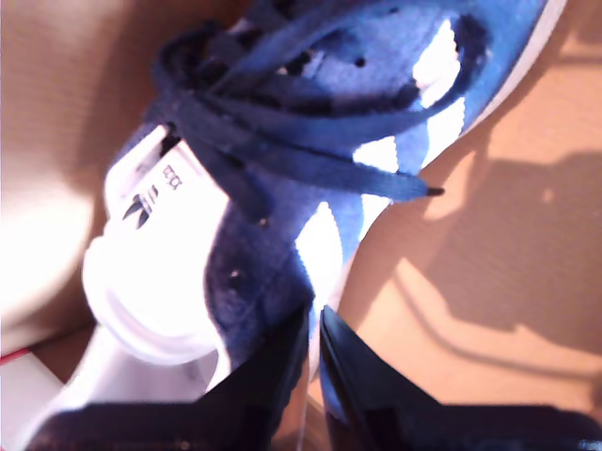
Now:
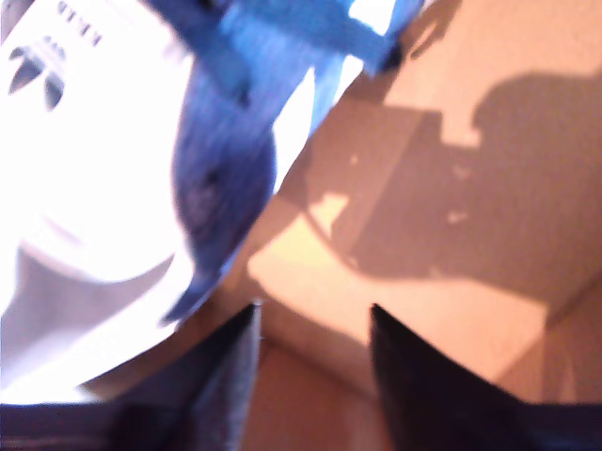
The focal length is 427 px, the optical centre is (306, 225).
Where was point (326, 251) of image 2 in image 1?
hidden
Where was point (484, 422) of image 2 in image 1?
on the gripper
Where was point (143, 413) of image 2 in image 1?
on the gripper
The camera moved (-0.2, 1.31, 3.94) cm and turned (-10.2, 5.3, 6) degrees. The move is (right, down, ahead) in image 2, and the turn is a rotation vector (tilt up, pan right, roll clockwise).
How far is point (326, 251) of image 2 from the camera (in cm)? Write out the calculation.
In image 1: hidden, so can't triangulate
Estimated depth: about 17.6 cm
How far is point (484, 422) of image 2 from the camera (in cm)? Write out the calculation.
In image 1: it moves with the camera, so can't triangulate
Estimated depth: about 6.4 cm
